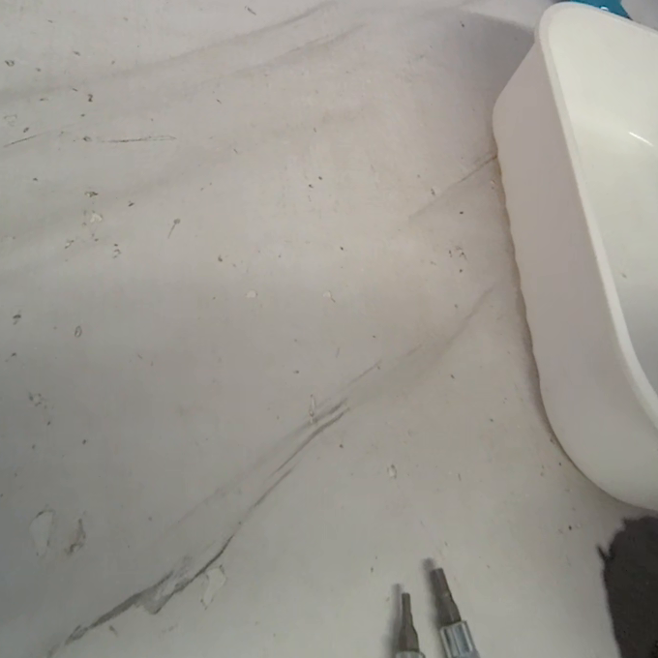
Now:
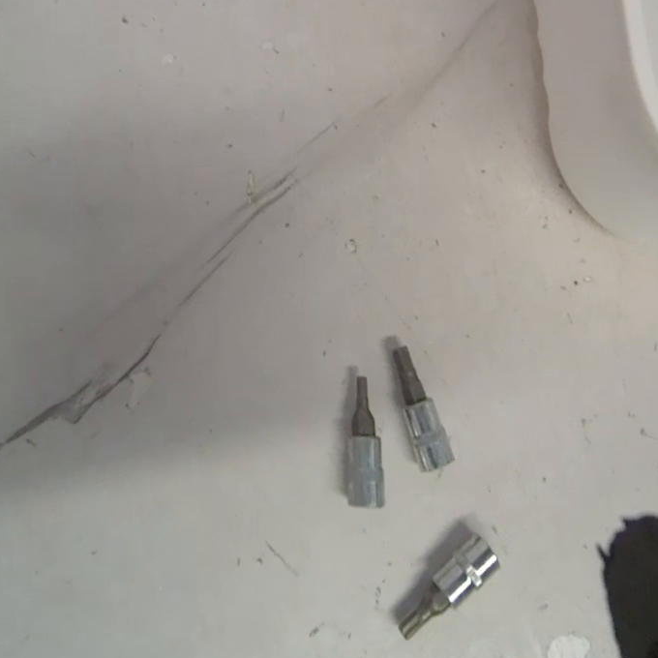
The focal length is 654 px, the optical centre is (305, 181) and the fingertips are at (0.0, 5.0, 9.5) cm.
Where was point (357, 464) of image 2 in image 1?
out of view
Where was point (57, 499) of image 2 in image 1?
out of view
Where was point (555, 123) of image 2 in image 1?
[545, 387]
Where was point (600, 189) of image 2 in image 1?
[585, 445]
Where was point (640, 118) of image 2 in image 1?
[621, 372]
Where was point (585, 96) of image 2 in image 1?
[570, 362]
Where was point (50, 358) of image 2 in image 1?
[138, 545]
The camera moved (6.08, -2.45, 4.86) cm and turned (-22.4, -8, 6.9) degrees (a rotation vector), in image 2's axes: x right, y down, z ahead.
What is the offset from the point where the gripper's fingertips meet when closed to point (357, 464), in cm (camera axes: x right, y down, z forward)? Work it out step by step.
Match in image 1: out of view, so can't triangulate
Depth by eye ~ 19.3 cm
Right of the camera ~ 1.5 cm
Down from the camera ~ 7.8 cm
Offset = (right, down, depth) - fingertips = (1.5, 7.8, 19.3) - (0.0, 5.0, 9.5) = (1.5, 2.8, 9.8) cm
Between the fingers? no
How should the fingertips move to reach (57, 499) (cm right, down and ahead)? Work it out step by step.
Match in image 1: out of view, so can't triangulate
Depth by eye ~ 18.1 cm
Right of the camera ~ -6.9 cm
Down from the camera ~ 8.3 cm
Offset = (right, down, depth) - fingertips = (-6.9, 8.3, 18.1) - (0.0, 5.0, 9.5) = (-6.9, 3.3, 8.6) cm
Between the fingers? no
